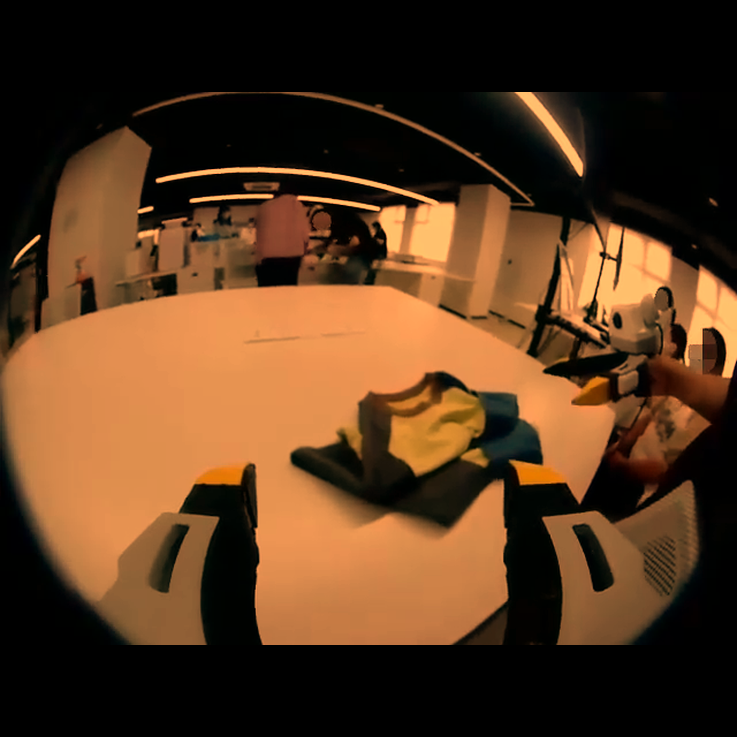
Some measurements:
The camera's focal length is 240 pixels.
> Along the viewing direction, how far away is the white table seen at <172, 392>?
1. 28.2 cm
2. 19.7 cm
1. 28.2 cm
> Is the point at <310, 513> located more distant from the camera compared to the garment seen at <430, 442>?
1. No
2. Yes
1. No
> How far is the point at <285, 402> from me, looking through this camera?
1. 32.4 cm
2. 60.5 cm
1. 32.4 cm
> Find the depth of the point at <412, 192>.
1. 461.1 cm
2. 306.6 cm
1. 461.1 cm
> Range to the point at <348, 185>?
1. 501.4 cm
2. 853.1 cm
1. 501.4 cm
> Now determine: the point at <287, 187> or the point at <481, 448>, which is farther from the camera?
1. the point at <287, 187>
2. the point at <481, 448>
1. the point at <287, 187>
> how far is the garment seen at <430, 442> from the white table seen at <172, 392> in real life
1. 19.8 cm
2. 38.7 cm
2. 38.7 cm
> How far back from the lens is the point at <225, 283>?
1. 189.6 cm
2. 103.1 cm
1. 189.6 cm
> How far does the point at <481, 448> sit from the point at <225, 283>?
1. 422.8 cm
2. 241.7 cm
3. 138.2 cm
2. 241.7 cm
